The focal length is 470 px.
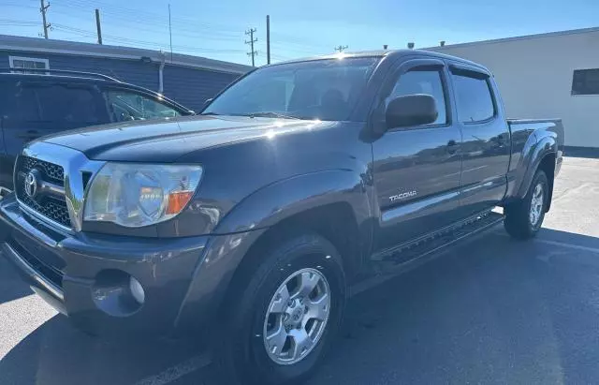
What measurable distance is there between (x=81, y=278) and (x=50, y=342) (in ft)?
4.25

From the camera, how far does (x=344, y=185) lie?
265 cm

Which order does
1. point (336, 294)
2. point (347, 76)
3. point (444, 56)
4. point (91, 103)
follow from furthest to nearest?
point (91, 103), point (444, 56), point (347, 76), point (336, 294)

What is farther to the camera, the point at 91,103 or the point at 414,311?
the point at 91,103

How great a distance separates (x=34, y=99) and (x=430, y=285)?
4370 millimetres

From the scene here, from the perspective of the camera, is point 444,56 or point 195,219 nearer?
point 195,219

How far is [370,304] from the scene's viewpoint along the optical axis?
3730mm

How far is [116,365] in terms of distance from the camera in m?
2.81

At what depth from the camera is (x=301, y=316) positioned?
2666mm

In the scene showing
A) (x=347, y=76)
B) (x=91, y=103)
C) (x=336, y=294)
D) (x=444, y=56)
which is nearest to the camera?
(x=336, y=294)

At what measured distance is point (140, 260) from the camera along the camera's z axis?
6.57 ft

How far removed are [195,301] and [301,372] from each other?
876 millimetres

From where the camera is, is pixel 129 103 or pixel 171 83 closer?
pixel 129 103

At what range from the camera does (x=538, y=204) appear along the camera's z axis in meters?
5.73

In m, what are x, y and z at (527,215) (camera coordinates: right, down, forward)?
(2.63, 0.27, 5.39)

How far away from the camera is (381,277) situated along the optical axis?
4324 mm

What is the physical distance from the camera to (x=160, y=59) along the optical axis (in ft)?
48.5

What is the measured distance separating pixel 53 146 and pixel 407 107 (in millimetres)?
2080

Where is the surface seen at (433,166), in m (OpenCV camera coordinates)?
(0.99, -0.19, 3.44)

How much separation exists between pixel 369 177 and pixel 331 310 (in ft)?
2.73

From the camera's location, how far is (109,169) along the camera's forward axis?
2135mm

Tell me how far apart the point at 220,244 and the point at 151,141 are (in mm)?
654

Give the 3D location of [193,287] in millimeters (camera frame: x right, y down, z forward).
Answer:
(-473, 421, 2084)
